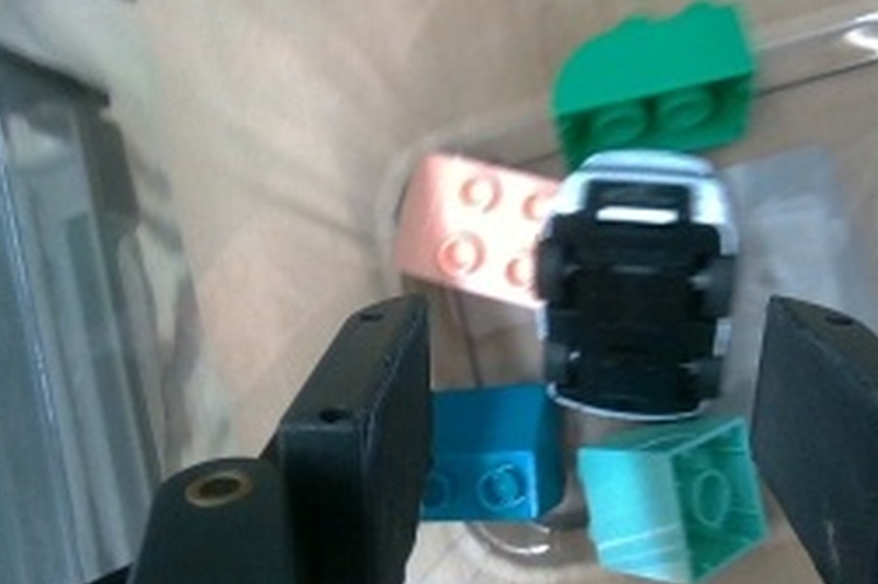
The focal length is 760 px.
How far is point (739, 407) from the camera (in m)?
0.20
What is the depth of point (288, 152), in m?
0.23
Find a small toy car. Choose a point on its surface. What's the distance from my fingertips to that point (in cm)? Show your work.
Where the fingertips would meet: pixel (580, 364), depth ≈ 11.2 cm
Small toy car: pixel (638, 250), depth ≈ 15.9 cm
Ahead = object depth − fingertip depth = 15.9 − 11.2 = 4.7 cm
Right of the fingertips ≈ 1.6 cm
Down from the fingertips ≈ -2.1 cm
Total distance = √(ahead² + right² + down²) = √(4.7² + 1.6² + (-2.1)²) = 5.4 cm
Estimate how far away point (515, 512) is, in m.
0.17
